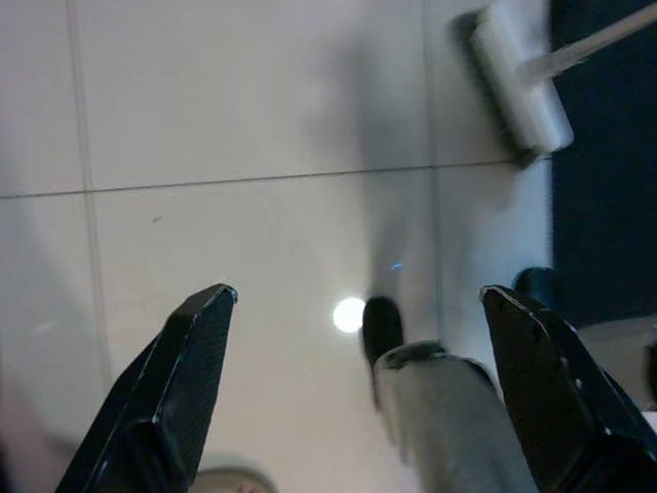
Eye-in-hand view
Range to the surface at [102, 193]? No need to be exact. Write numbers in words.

Six hundred sixty-five millimetres

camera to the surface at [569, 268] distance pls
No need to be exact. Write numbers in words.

Six hundred thirty-eight millimetres

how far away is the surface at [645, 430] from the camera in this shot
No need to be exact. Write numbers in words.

Sixty-five millimetres

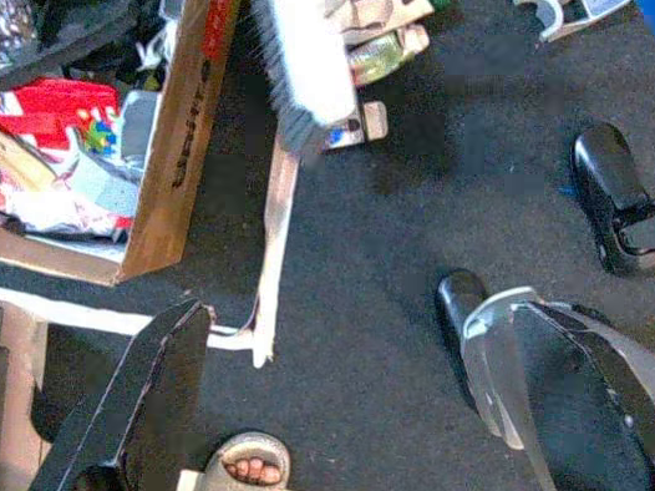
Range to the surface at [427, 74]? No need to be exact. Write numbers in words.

Six hundred sixteen millimetres

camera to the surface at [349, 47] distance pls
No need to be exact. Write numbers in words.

Five hundred ninety-one millimetres

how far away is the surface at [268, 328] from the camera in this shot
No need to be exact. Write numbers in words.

Six hundred fifty-one millimetres

